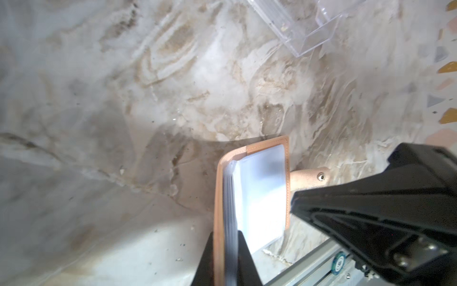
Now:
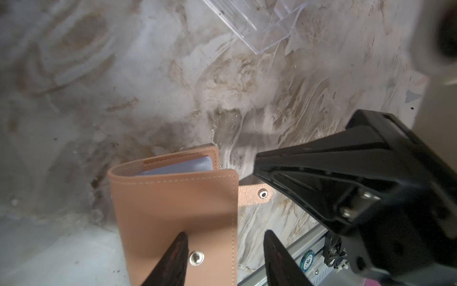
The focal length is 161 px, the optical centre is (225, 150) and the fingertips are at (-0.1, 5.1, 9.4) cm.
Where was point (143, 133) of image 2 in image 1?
[210, 121]
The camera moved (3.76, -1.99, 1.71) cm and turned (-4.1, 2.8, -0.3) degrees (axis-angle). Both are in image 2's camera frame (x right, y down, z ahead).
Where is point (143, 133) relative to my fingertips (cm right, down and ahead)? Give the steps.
In image 1: (210, 121)
Lens distortion: small
Corrected for the turn = (210, 121) rotated by (4.1, -2.8, 0.3) degrees = (202, 109)
Shift in x = 202 - 143 = 59 px
Pixels from centre = 202 - 225 = -23 px
Depth = (focal length * move right - pixels from centre * move ahead) / shift = (161 * 3.76 - (-23) * 1.71) / 59 = (605.36 - (-39.33)) / 59 = 644.69 / 59 = 10.9 cm
Right of the camera = (x - centre x) * depth / focal length = (143 - 225) * 10.9 / 161 = -5.6 cm
Down from the camera = (y - centre y) * depth / focal length = (133 - 150) * 10.9 / 161 = -1.2 cm
Offset = (right, down, depth) - fingertips = (-5.6, -1.2, 10.9) - (-0.1, 5.1, 9.4) = (-5.5, -6.3, 1.5) cm
Is that point where the fingertips would close? no
